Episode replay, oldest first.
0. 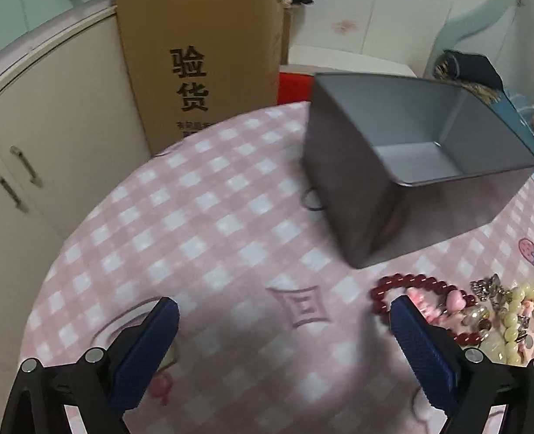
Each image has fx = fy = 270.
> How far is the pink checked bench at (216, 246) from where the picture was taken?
15 cm
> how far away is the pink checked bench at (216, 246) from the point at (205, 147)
9 cm
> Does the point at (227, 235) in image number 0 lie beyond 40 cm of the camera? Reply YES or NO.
NO
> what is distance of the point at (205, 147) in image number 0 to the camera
20 cm
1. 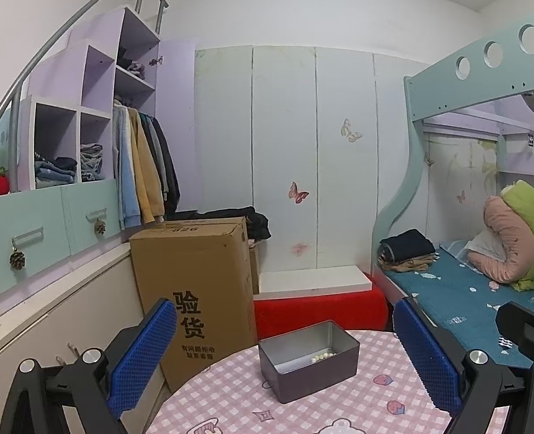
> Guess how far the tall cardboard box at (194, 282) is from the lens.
99 cm
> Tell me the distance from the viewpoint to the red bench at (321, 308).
139 cm
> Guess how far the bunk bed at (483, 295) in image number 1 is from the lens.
100 cm
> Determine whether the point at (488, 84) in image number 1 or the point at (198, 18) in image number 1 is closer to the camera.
The point at (488, 84) in image number 1
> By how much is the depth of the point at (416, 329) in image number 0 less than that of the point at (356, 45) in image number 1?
142 cm
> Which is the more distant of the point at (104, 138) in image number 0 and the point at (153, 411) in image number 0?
The point at (104, 138) in image number 0
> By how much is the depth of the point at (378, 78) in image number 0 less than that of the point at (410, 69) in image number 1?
135 cm
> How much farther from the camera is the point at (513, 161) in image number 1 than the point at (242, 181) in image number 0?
122 cm
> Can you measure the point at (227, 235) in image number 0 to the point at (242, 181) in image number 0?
4 cm
